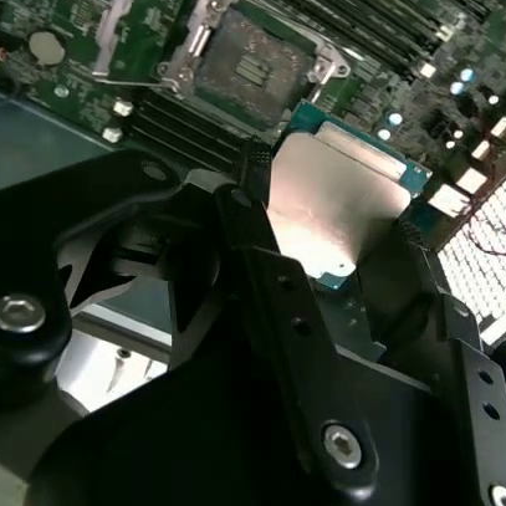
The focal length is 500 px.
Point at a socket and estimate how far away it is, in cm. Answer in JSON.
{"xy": [248, 61], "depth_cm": 30.0}
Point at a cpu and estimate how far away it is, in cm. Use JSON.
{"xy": [340, 185], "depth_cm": 14.3}
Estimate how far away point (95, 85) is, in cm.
31.1
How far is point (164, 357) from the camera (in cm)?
23.1
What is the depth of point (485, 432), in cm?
7.8
